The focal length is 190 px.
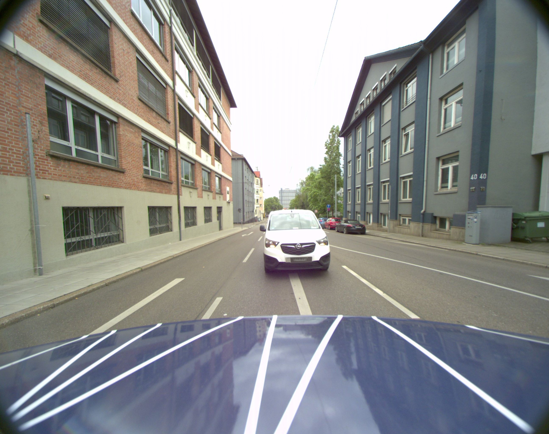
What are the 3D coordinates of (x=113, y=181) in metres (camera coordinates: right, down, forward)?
(-6.52, -1.52, 7.75)

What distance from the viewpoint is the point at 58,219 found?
5720 mm

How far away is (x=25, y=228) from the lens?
498 cm

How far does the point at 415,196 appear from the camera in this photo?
14.2 m

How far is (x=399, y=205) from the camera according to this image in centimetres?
1639

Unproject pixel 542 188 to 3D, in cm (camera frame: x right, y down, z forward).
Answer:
(1318, -151, 951)

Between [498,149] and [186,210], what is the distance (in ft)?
61.1

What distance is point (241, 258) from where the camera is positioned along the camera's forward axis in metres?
8.07

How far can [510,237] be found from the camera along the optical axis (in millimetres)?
9364

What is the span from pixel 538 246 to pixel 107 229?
19.0 meters

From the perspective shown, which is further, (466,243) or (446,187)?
(446,187)

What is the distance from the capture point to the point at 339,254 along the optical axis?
327 inches

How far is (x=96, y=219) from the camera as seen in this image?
736 cm

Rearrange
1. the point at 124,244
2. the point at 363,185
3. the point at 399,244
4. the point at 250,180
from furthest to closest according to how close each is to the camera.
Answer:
the point at 250,180, the point at 363,185, the point at 399,244, the point at 124,244

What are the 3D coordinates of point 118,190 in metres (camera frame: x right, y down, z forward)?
(-6.52, -1.17, 8.00)

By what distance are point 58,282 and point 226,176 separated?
21486 mm

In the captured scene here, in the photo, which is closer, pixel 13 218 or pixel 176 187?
pixel 13 218

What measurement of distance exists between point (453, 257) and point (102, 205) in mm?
14064

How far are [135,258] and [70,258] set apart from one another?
6.66 ft

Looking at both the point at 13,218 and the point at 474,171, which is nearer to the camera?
the point at 13,218

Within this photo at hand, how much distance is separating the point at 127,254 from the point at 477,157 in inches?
685

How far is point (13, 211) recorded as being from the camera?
4.77 m

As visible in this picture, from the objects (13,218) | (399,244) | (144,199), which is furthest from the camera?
(399,244)
